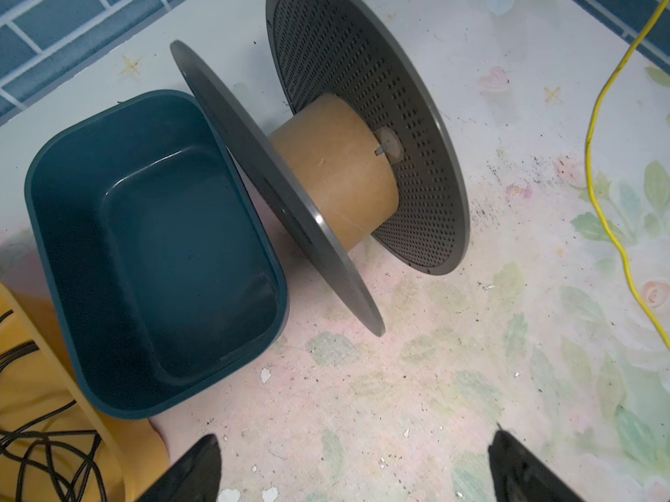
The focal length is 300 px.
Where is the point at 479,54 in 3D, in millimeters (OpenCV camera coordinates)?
(172, -217, 364)

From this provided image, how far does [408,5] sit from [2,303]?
0.52 metres

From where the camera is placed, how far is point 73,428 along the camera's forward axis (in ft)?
0.91

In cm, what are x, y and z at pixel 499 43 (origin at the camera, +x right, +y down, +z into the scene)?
(19.8, -23.0, 36.5)

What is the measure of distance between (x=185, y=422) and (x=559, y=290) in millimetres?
373

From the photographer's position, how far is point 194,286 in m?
0.31

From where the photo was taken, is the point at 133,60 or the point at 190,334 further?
the point at 133,60

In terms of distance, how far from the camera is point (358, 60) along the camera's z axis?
0.478ft

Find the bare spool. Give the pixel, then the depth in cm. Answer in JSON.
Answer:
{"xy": [334, 172], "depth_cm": 17.3}

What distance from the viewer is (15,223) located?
1.129 ft

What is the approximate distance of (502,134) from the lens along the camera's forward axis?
0.33 m

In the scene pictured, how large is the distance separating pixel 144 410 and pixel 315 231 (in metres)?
0.19

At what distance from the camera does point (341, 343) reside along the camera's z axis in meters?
0.28

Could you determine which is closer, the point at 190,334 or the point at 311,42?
the point at 311,42

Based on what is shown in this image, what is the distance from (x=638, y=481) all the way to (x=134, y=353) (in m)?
0.46

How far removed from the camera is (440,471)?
249mm

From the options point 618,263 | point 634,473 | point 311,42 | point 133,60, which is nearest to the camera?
point 311,42

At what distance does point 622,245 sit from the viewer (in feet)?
0.95
